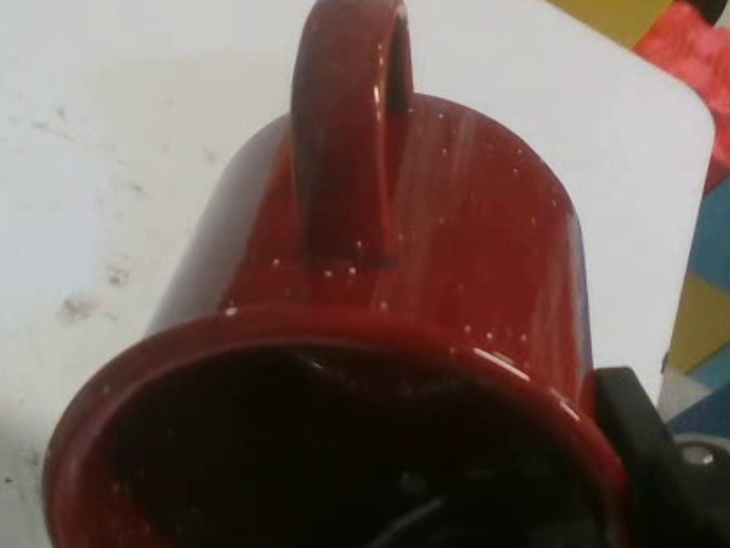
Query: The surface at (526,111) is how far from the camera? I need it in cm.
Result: 54.3
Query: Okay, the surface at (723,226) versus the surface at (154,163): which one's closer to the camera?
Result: surface at (154,163)
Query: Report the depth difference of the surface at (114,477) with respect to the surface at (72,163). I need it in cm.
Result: -26.0
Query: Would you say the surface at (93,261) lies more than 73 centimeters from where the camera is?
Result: No
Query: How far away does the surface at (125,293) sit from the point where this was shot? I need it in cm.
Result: 41.2
